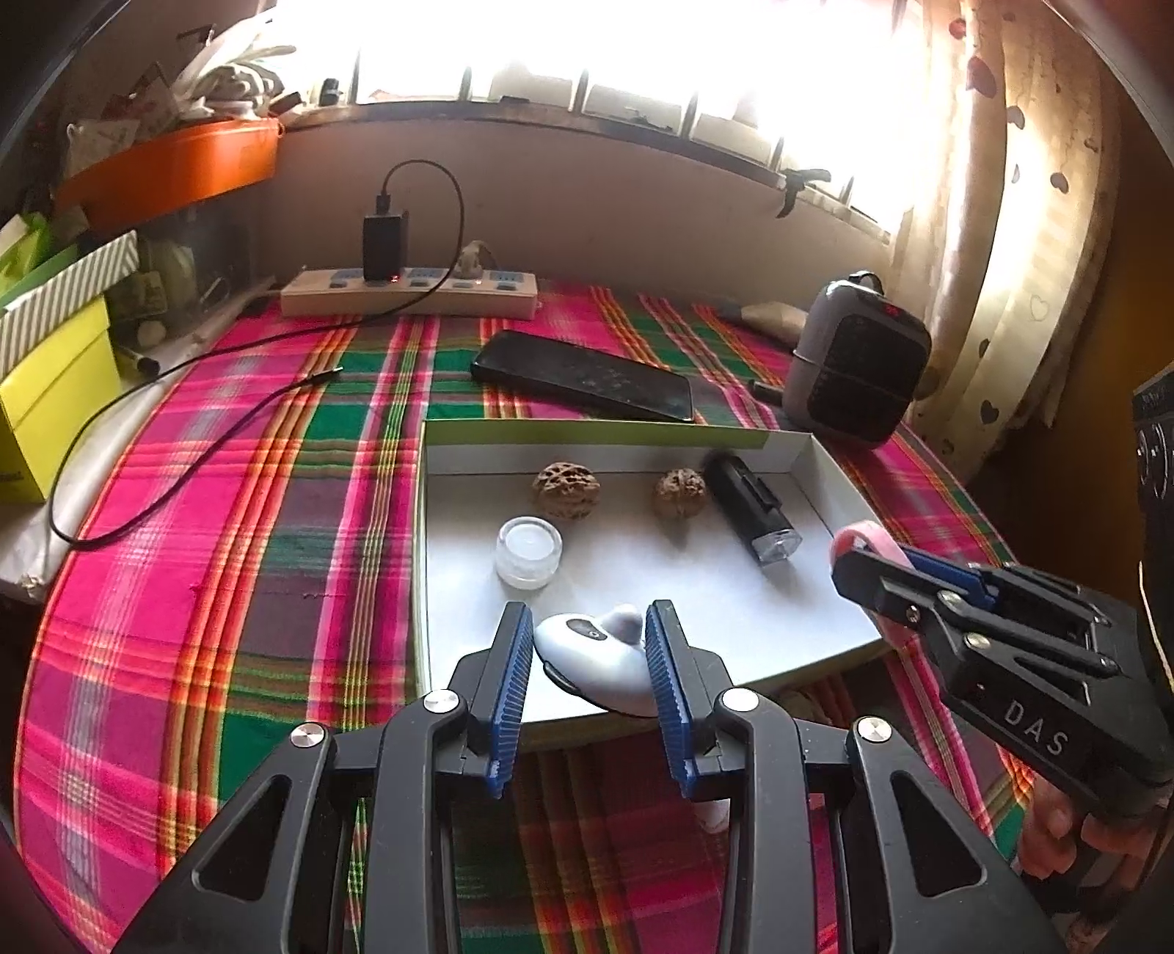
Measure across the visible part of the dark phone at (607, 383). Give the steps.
Real size ≈ 15.8 cm
Edge pixels: (481, 351), (692, 405)
Size in the image = sqrt((692 - 481)^2 + (405 - 351)^2) = 218 px
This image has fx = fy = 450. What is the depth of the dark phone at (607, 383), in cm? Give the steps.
Depth = focal length * real size / size in the image = 450 * 15.8 / 218 = 32.6 cm
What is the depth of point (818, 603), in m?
0.214
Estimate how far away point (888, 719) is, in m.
0.169
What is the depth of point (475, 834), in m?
0.116
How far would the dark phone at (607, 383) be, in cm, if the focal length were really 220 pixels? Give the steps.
Depth = focal length * real size / size in the image = 220 * 15.8 / 218 = 15.9 cm
